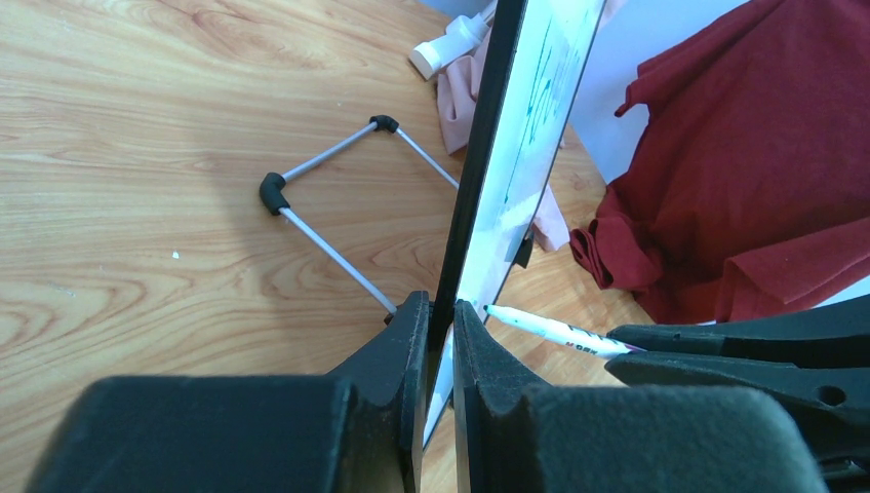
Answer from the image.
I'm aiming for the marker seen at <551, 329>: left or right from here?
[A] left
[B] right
[B] right
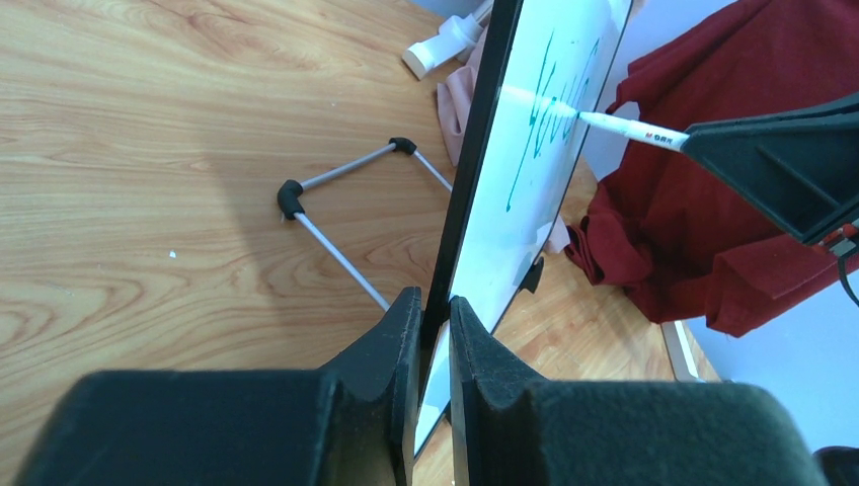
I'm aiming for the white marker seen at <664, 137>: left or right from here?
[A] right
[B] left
[A] right
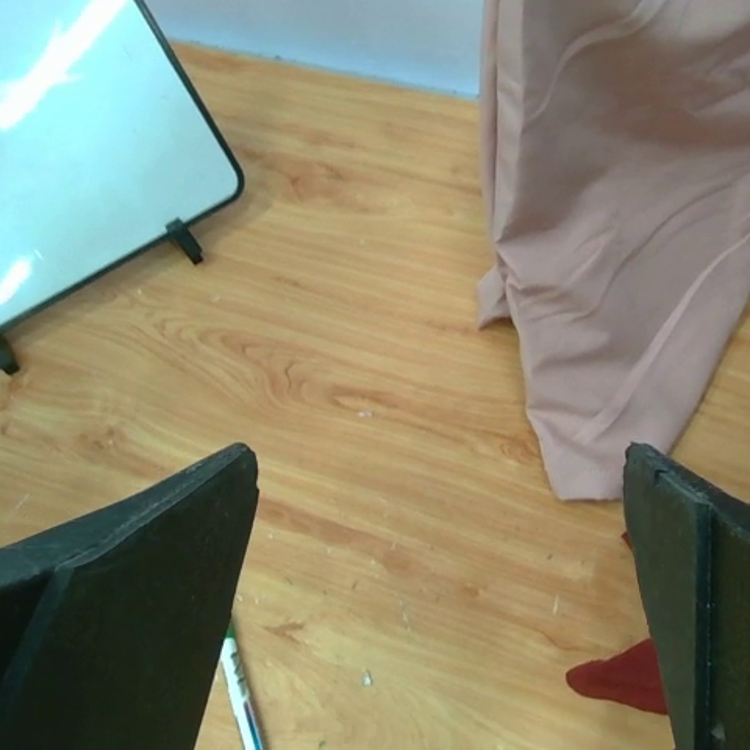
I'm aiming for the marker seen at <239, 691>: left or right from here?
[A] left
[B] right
[A] left
